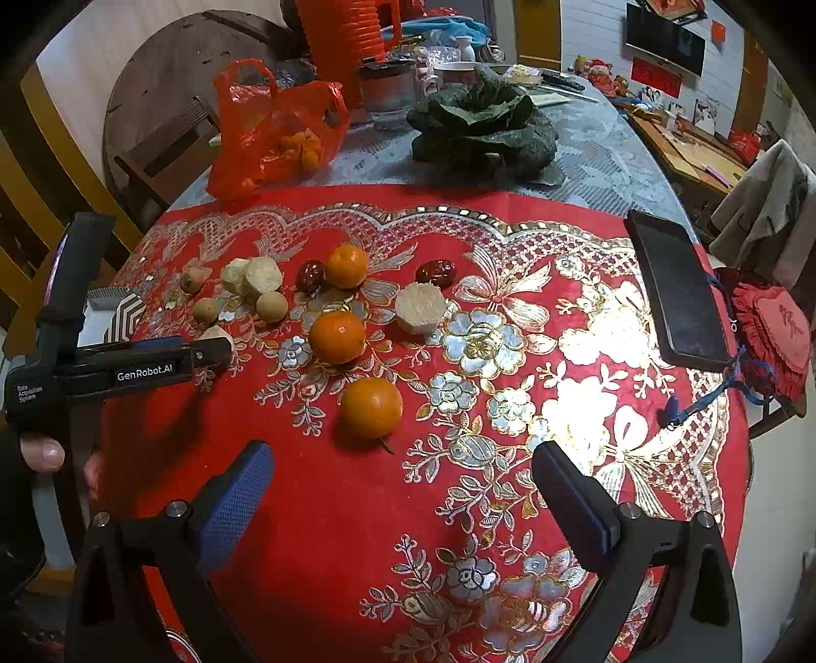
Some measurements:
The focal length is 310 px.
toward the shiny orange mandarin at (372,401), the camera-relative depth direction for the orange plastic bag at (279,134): closer
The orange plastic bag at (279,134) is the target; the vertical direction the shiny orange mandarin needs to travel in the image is up.
